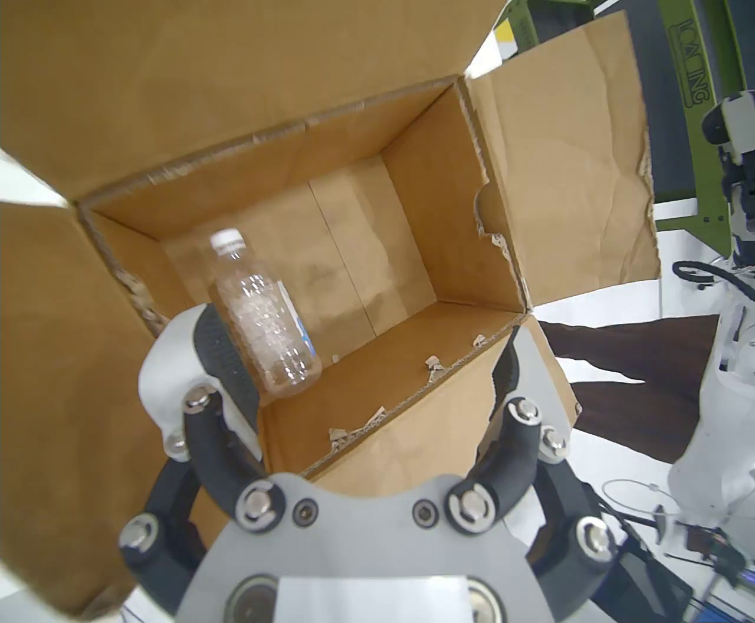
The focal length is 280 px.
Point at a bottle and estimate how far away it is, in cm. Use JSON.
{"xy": [263, 314], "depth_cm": 29.2}
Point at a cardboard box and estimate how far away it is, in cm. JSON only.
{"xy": [415, 206], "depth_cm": 37.1}
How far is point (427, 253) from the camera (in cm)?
40.2
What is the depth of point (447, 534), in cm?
5.6
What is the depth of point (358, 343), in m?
0.394
